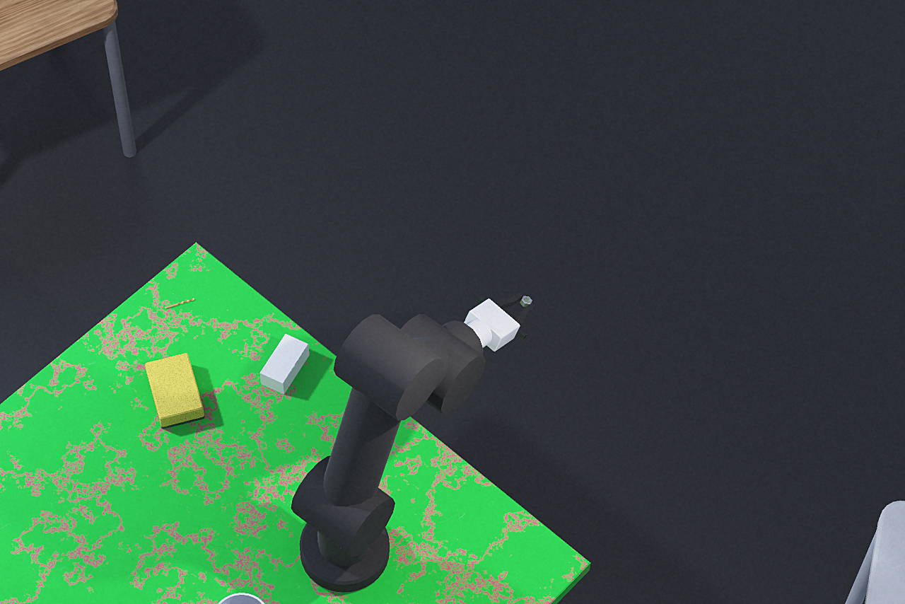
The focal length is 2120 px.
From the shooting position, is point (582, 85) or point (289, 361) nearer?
point (289, 361)

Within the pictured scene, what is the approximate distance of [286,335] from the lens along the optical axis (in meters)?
3.496

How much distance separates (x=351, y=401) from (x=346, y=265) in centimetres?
134.5

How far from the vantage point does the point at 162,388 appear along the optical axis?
3.436 meters

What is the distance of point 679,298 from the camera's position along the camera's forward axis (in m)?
4.340

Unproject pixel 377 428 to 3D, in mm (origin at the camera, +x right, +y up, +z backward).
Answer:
(-108, -182, -3034)

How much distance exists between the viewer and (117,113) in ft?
14.381

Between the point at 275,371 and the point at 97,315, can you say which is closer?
the point at 275,371

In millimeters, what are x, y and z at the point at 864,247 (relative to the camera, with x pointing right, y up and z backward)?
(860, 114, -4422)

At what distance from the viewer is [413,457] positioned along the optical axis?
134.60 inches

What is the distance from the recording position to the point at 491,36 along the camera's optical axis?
15.442 ft

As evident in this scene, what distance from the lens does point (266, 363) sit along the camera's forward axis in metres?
3.509

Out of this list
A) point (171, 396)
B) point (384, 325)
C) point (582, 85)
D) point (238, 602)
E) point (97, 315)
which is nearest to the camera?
point (384, 325)

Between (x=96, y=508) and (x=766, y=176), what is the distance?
1.794m

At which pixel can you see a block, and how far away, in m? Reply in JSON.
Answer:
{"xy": [284, 363], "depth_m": 3.466}

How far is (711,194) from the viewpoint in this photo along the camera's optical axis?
4.487 metres

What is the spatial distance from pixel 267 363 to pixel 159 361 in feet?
0.580

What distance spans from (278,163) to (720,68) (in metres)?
1.003
